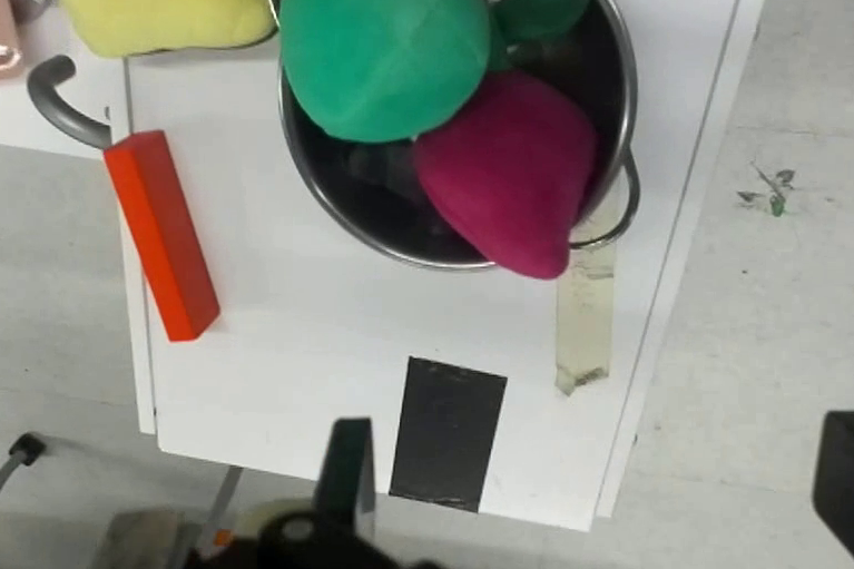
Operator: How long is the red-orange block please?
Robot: 9.1cm
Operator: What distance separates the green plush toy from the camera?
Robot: 22.5cm
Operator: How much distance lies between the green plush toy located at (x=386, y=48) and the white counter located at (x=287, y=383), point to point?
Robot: 21.8cm
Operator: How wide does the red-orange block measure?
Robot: 2.7cm
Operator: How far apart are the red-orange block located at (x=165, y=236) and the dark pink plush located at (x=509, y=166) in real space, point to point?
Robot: 16.8cm
